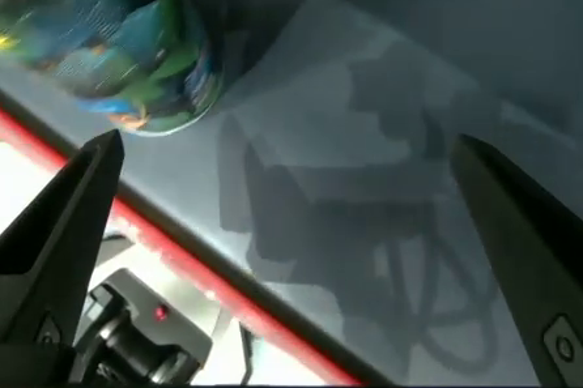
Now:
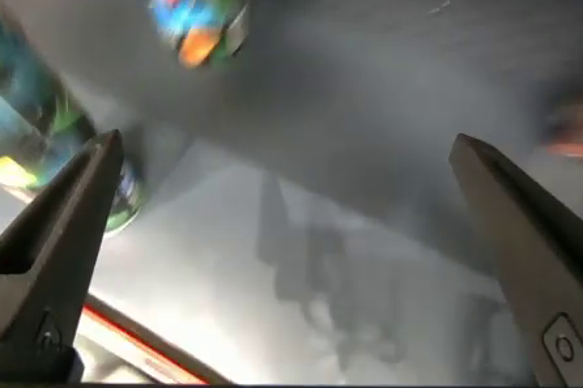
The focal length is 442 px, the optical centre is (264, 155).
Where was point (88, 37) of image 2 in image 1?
out of view
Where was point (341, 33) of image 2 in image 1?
out of view
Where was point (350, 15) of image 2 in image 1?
out of view
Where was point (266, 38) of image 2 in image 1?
out of view
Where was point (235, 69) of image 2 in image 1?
out of view
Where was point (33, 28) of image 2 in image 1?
out of view
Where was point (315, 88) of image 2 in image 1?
out of view
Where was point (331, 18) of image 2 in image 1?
out of view
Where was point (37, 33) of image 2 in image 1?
out of view
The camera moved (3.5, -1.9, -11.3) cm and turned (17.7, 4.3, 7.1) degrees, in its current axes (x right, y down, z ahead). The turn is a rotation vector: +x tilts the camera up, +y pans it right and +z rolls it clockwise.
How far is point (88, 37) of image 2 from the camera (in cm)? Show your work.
In image 1: out of view, so can't triangulate
Estimated depth ≈ 42.0 cm
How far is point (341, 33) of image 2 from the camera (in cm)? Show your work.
In image 1: out of view, so can't triangulate
Estimated depth ≈ 40.8 cm
